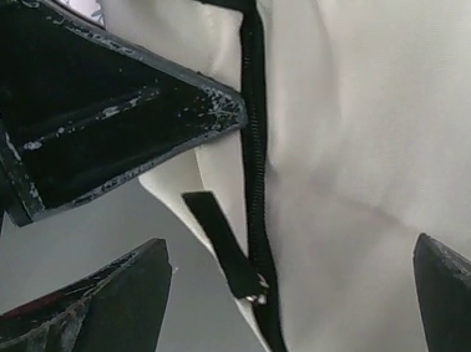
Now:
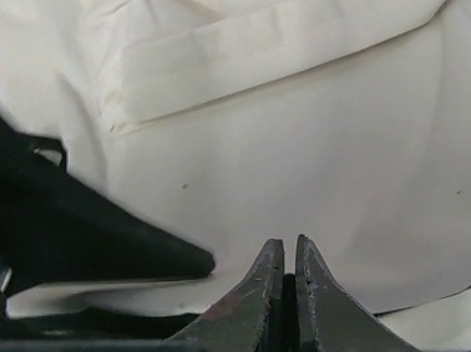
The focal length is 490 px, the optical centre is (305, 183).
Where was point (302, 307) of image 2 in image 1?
on the gripper
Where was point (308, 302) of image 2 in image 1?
on the gripper
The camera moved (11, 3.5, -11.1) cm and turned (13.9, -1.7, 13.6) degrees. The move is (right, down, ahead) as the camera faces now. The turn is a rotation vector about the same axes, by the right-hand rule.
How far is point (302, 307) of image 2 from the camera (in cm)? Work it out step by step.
Same point in image 1: it moves with the camera, so can't triangulate
Depth by eye ≈ 9.3 cm
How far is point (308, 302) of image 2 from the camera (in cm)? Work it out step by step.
Same point in image 1: it moves with the camera, so can't triangulate
Depth by eye ≈ 9.5 cm
